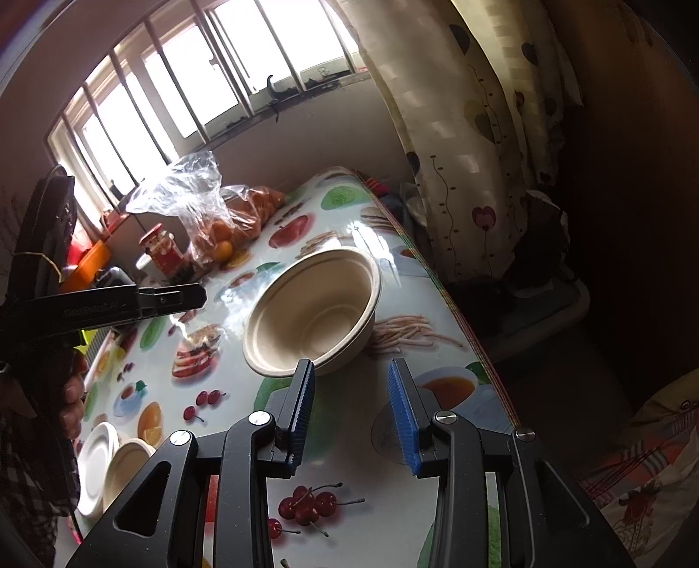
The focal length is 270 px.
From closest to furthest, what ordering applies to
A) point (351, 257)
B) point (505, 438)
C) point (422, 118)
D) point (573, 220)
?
point (505, 438) < point (351, 257) < point (422, 118) < point (573, 220)

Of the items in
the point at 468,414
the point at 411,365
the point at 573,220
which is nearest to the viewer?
the point at 468,414

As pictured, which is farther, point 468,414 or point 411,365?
point 411,365

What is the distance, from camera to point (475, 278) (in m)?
0.443

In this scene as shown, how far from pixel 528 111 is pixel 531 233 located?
34.9 cm

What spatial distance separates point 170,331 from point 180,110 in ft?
2.112

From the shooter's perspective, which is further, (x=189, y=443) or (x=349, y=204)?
(x=349, y=204)

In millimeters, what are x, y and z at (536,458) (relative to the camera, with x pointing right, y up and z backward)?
(54, -46, -52)

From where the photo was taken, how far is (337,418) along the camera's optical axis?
0.613 feet

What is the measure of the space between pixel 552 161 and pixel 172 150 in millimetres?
1077

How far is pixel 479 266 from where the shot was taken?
42.3cm

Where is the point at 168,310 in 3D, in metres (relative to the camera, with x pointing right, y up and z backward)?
(-0.124, -0.010, -0.155)

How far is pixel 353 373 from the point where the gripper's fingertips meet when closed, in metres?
0.083

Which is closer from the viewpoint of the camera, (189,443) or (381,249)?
(189,443)

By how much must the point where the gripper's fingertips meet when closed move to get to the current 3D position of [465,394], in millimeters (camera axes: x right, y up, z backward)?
(77, -29, -31)

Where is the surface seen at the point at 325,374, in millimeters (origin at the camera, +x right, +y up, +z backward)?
(-18, -59, -199)

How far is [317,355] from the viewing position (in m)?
0.236

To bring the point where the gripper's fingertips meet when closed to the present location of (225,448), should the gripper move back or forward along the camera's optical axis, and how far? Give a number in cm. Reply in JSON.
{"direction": "back", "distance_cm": 6.8}

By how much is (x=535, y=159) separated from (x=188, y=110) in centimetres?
93.9

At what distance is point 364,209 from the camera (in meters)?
0.384

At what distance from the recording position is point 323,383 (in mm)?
214

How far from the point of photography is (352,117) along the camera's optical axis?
55.5cm

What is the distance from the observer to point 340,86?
508mm

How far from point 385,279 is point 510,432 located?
0.590ft

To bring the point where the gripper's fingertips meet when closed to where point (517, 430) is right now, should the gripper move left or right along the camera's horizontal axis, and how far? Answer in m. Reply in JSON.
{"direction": "right", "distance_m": 0.053}

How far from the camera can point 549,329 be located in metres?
0.493

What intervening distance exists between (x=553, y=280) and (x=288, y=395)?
680 millimetres
